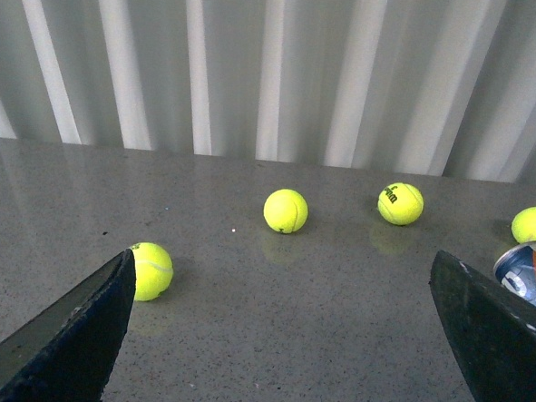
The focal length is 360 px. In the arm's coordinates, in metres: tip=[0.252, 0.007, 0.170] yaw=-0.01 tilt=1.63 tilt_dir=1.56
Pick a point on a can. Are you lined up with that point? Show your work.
Can: at (516, 266)
Where the gripper would land if lowered vertically: below the picture
Error right in the picture ≈ 0.282 m
Error up in the picture ≈ 0.221 m
Picture right, in the arm's axes = (cos(yaw), sin(yaw)) = (cos(-0.01), sin(-0.01)) = (1.000, -0.010)
Picture up, in the arm's axes = (-sin(yaw), cos(yaw)) = (0.010, 1.000)
Move = error right × picture right + error up × picture up = 0.282 × (1.000, -0.010) + 0.221 × (0.010, 1.000) = (0.284, 0.218) m
Goal = tip + move = (0.252, 0.007) + (0.284, 0.218) = (0.536, 0.225) m
Distance to move = √(0.284² + 0.218²) = 0.358 m
Lined up (within 0.02 m)? 0.358 ≥ 0.02, so no
